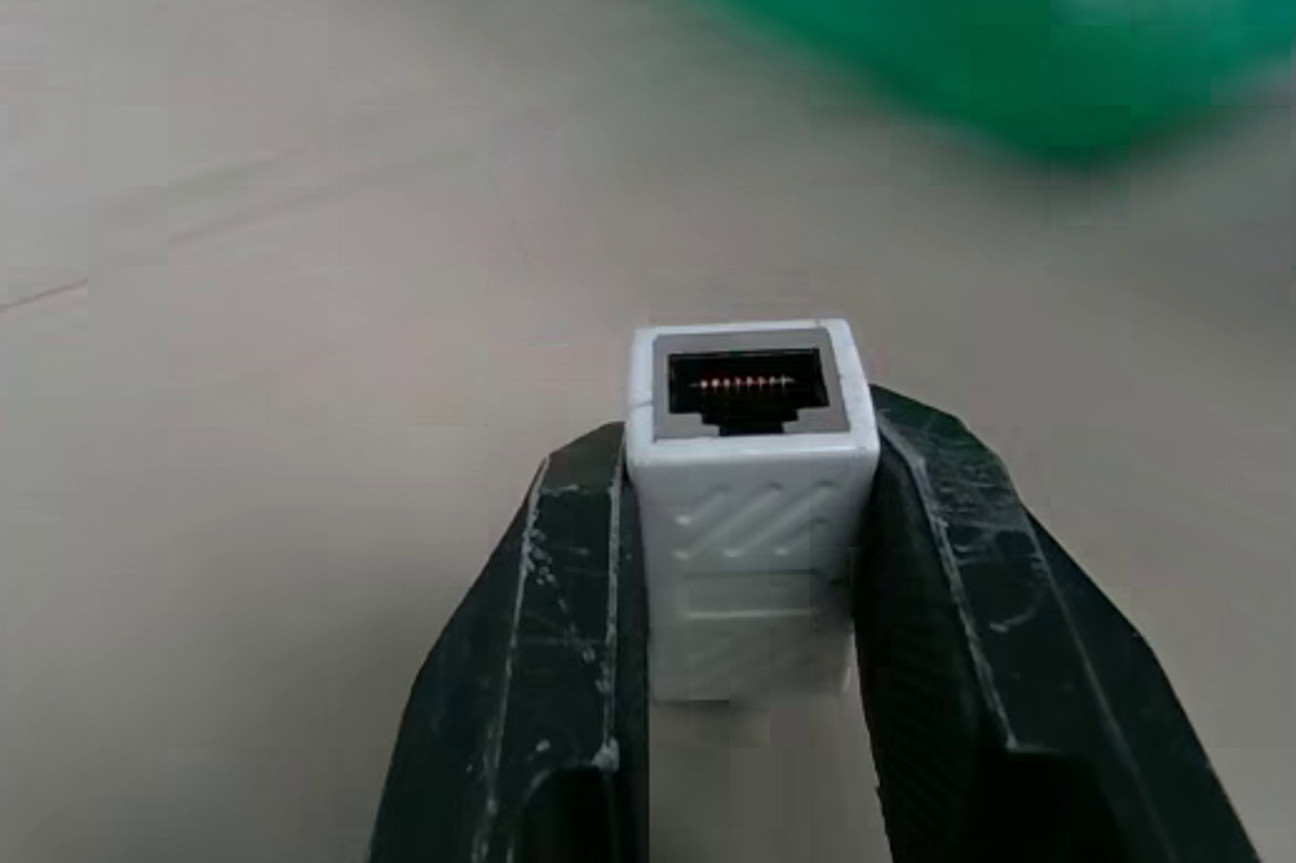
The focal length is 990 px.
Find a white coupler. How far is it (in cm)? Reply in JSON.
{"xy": [745, 538], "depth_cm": 8.2}
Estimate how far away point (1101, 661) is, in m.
0.061
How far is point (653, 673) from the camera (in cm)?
9.1
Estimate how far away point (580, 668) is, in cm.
6.2
